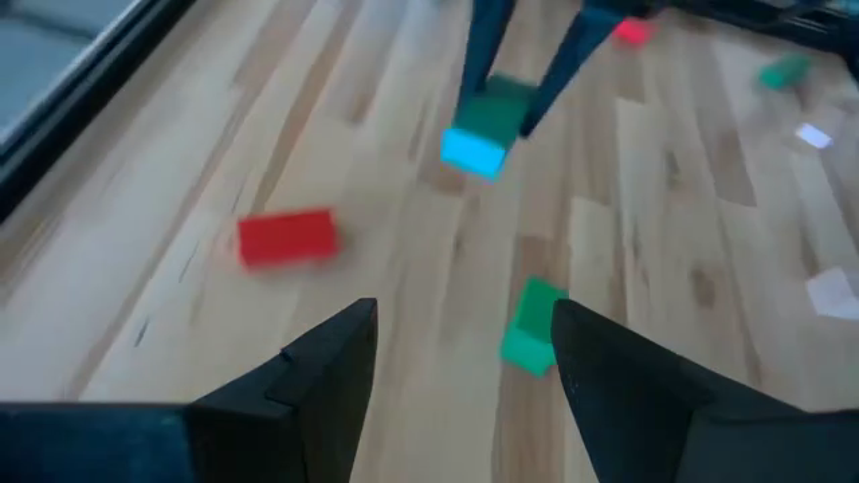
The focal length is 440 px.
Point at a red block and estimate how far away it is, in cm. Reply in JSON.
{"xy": [285, 236], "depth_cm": 28.0}
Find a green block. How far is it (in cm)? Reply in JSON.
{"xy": [526, 344], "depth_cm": 26.7}
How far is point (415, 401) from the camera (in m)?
0.256
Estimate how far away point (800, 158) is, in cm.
43.8
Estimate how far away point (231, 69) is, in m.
0.364
